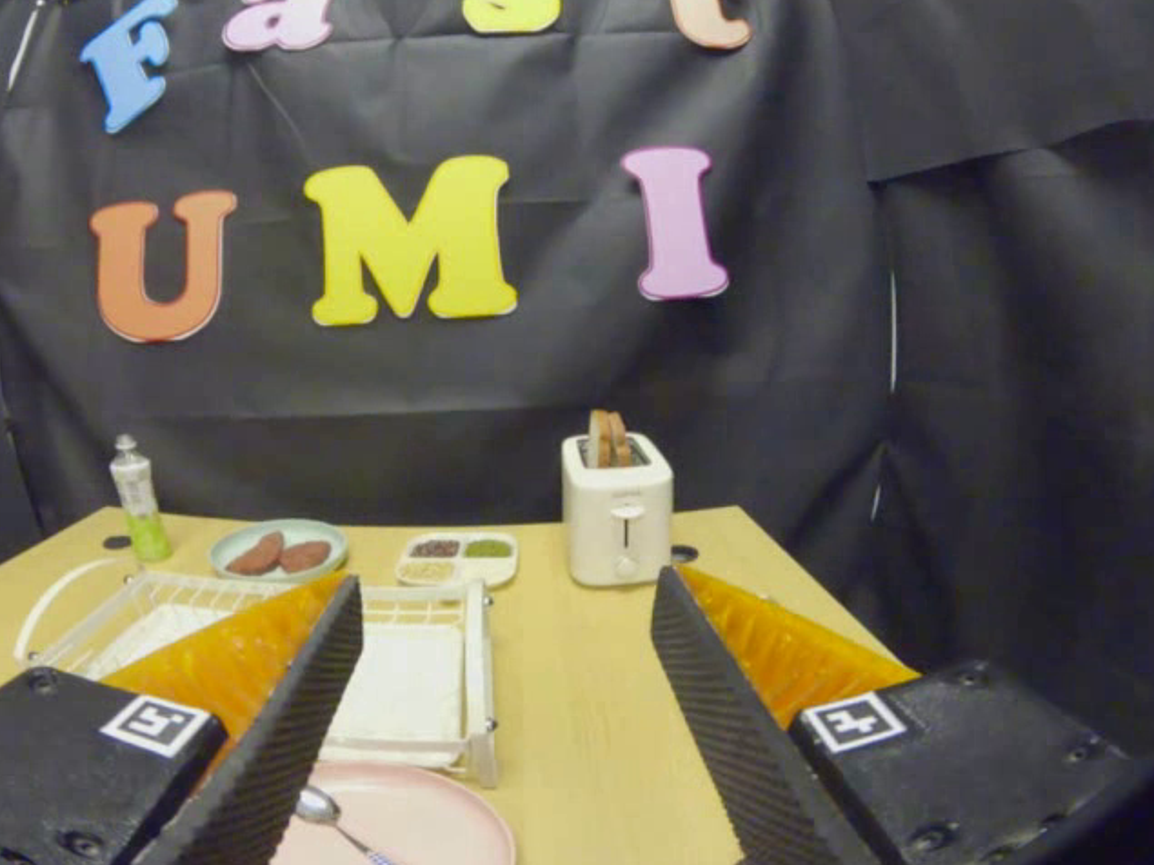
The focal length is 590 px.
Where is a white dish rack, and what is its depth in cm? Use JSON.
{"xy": [417, 704], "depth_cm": 41.1}
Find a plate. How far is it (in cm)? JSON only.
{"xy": [304, 531], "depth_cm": 82.8}
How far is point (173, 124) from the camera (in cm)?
90.5
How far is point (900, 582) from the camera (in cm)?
86.0
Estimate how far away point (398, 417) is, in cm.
97.7
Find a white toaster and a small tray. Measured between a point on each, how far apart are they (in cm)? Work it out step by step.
White toaster: at (611, 498), depth ~ 64.3 cm
Small tray: at (426, 571), depth ~ 69.5 cm
Difference across the image ~ 25.7 cm
Depth difference = 69.5 - 64.3 = 5.2 cm
Total distance = sqrt(difference across the image**2 + depth difference**2) = sqrt(25.7**2 + 5.2**2) = 26.2 cm
